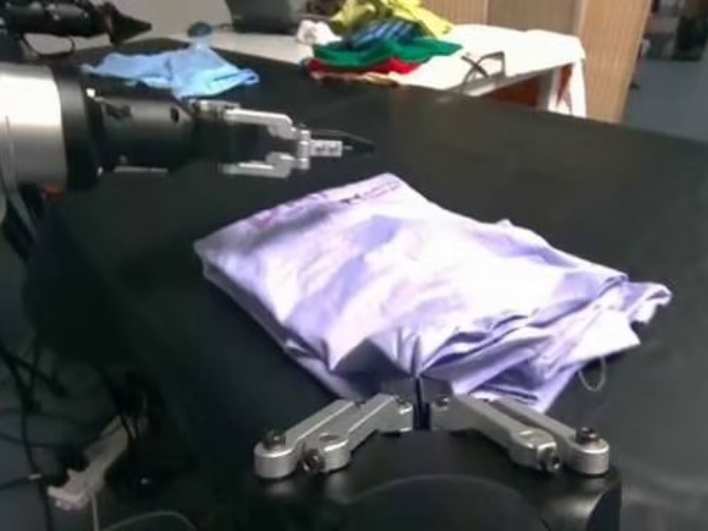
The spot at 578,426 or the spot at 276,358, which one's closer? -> the spot at 578,426
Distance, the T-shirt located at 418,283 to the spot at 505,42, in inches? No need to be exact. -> approx. 40 in
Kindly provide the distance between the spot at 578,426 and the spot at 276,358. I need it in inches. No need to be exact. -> approx. 7 in
